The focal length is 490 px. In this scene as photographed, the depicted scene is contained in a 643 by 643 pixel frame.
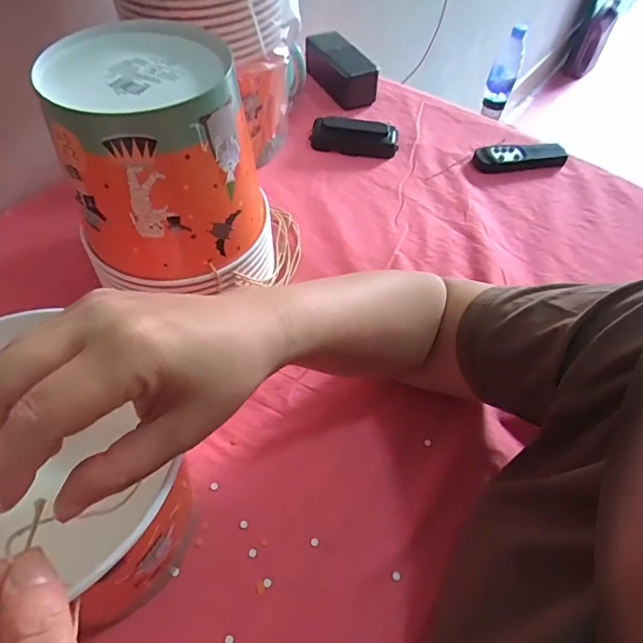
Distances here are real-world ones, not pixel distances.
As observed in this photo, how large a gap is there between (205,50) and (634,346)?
0.338 meters

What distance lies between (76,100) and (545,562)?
378mm

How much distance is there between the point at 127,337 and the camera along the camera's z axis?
0.170 m

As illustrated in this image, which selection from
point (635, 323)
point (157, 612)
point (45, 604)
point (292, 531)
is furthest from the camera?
point (292, 531)

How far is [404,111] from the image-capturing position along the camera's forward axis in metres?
0.679

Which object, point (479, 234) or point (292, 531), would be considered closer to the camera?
point (292, 531)

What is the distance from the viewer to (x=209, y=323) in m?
0.204

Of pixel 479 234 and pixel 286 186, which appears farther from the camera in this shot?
pixel 286 186

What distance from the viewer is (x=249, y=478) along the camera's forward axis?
0.362 meters

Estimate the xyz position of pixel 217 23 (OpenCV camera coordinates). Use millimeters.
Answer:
(-94, -269, 441)

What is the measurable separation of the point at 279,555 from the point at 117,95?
0.324 meters

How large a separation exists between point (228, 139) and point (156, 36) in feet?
0.365

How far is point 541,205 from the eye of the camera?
1.866ft

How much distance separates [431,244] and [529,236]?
0.394ft

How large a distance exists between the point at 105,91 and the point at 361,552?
0.352 m

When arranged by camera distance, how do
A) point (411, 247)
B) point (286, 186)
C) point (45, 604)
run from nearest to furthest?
point (45, 604) → point (411, 247) → point (286, 186)

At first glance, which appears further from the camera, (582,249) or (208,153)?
(582,249)

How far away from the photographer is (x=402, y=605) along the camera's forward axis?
0.317 meters

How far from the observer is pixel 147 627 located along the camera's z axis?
29.8 centimetres

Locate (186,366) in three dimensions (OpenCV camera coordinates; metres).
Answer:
(-0.051, 0.017, 0.185)

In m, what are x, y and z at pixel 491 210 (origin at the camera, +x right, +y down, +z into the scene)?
(0.195, -0.128, 0.560)

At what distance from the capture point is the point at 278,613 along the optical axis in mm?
313

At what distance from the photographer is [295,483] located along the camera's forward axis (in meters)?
0.359
